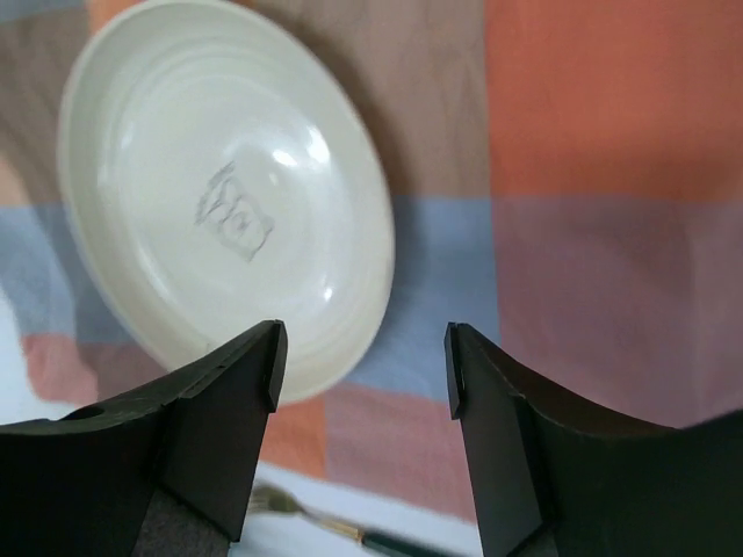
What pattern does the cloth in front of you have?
The cloth has a pattern of large checks in orange, brown, blue and dusky pink.

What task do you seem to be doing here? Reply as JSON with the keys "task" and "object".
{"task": "setting or clearing a table", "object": "plate"}

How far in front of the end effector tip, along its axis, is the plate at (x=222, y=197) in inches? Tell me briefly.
3.8 in ahead.

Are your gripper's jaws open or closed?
Open

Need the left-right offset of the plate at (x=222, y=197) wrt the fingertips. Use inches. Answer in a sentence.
It's 3.0 in left.

